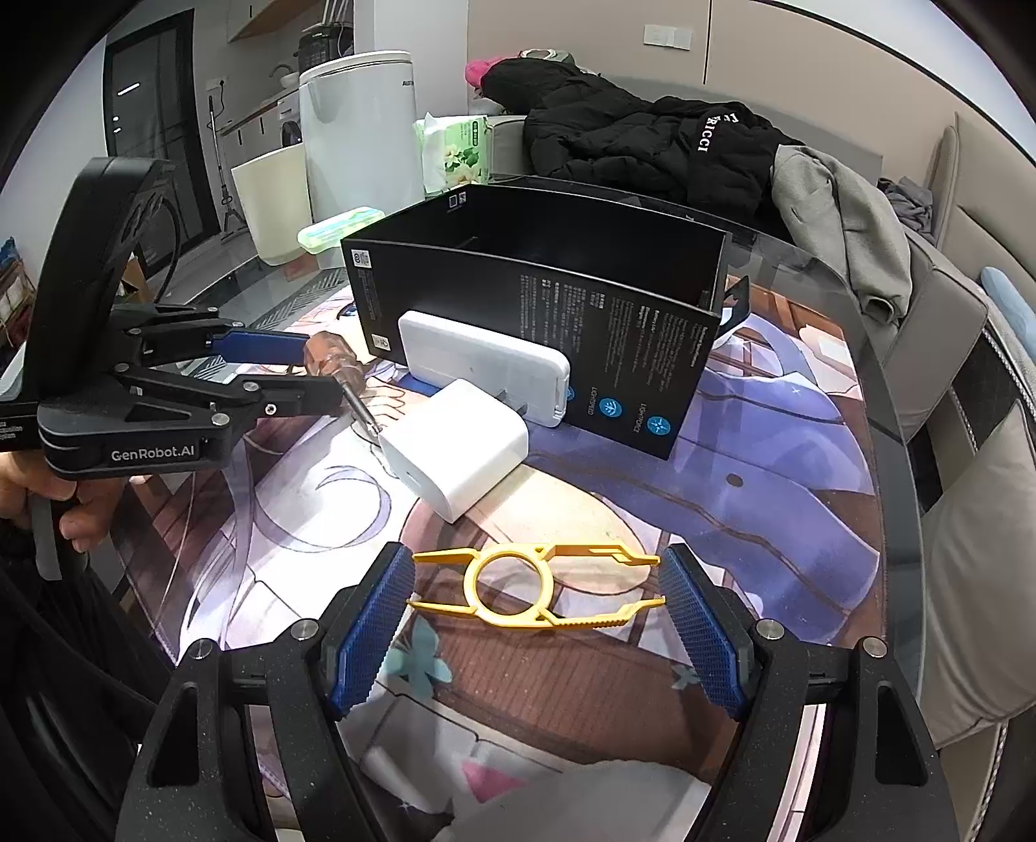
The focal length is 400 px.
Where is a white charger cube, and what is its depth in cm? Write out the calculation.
Pixel: (458, 442)
Endpoints: (420, 403), (493, 486)
Apparent span = √((493 − 420)² + (486 − 403)²) = 111 px
Real span ≈ 4.3 cm
Depth = focal length × real span ÷ apparent span = 400 × 4.3 ÷ 111 = 15.5 cm
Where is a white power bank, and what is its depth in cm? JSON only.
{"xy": [444, 352], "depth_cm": 17.5}
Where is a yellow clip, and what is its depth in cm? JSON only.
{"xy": [534, 556], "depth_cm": 12.6}
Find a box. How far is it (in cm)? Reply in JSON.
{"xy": [613, 285], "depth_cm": 12.4}
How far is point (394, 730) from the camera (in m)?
0.097
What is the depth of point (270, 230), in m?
0.305
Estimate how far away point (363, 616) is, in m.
0.076
